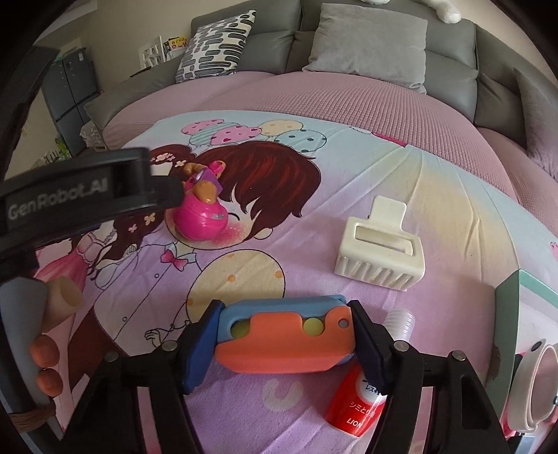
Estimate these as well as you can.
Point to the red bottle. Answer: (356, 402)
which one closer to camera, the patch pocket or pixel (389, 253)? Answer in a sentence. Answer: I can't spot any patch pocket.
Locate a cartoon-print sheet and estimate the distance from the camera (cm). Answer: (279, 244), 14.6 cm
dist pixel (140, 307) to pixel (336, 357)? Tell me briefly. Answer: Roughly 13.3 cm in a straight line.
